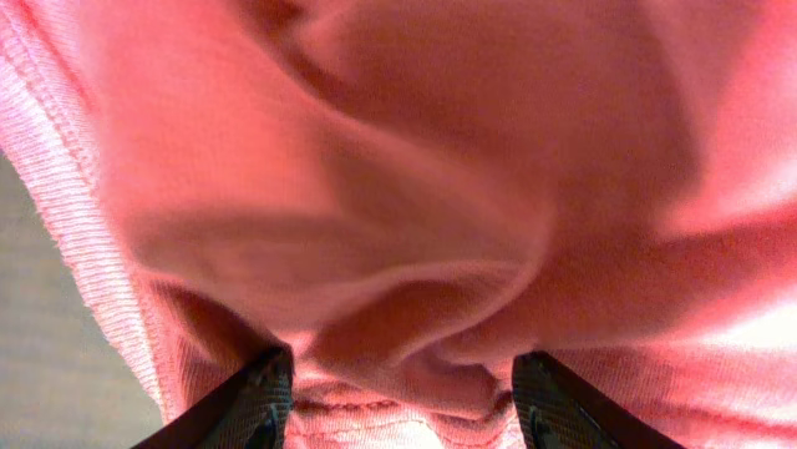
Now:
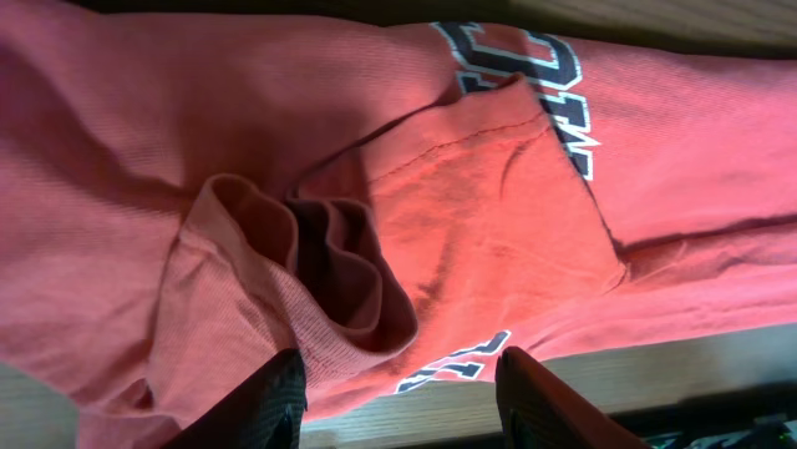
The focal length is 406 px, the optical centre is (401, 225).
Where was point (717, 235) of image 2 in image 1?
out of view
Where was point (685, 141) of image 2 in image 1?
out of view
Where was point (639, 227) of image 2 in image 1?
out of view
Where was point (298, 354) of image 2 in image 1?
on the gripper
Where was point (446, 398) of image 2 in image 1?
out of view
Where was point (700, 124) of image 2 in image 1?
out of view
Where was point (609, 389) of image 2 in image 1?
out of view
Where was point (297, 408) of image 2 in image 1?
on the gripper
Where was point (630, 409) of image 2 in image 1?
out of view
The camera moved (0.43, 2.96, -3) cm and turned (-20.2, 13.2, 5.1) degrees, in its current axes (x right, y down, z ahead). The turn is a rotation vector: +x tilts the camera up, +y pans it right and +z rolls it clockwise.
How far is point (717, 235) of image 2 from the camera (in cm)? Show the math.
Match in image 1: out of view, so can't triangulate
Estimated depth ≈ 22.0 cm
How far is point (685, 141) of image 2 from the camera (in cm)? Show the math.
Match in image 1: out of view, so can't triangulate
Estimated depth ≈ 16.6 cm
